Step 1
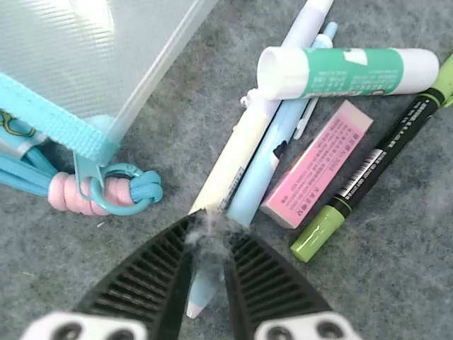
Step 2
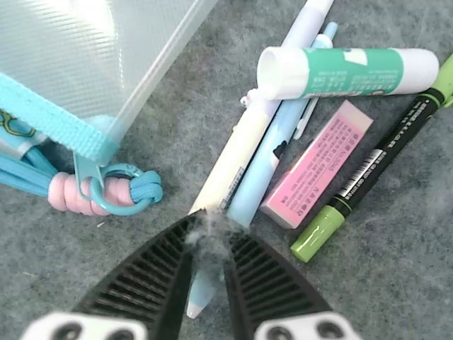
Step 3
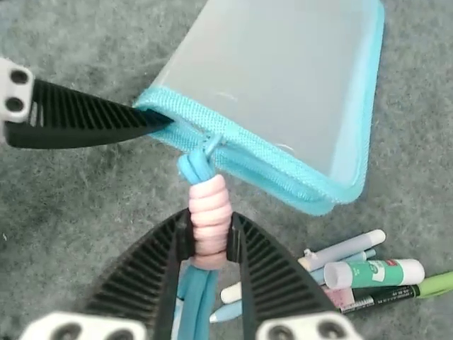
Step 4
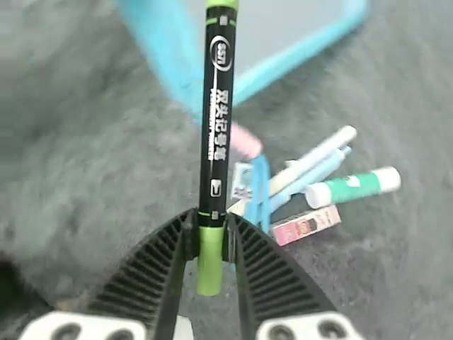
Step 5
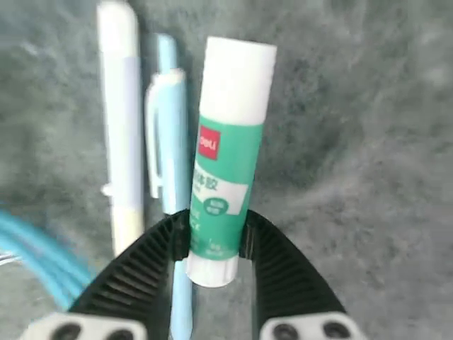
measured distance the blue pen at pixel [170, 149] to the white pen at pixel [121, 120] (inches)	0.8
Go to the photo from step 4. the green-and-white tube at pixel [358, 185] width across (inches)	0.8
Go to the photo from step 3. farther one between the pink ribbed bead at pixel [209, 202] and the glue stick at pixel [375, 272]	glue stick
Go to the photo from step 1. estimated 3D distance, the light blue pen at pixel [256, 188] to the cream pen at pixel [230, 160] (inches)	0.6
